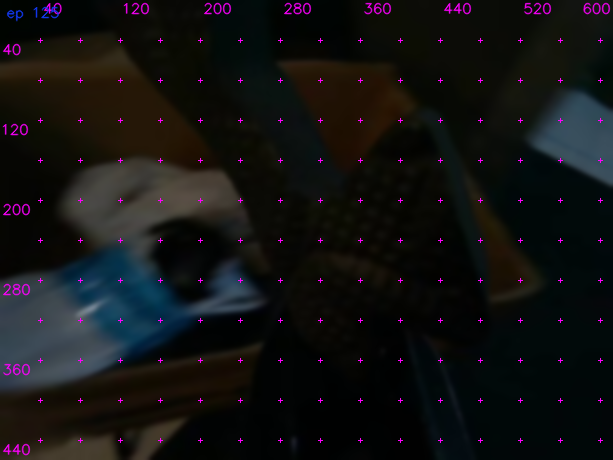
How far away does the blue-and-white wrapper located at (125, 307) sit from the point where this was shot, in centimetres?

33 cm

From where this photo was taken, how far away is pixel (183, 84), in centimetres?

5 cm

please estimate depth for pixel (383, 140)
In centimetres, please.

5 cm

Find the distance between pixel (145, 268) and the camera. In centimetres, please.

35 cm

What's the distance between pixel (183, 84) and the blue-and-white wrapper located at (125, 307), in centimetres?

32 cm

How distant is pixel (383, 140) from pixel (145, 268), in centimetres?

34 cm

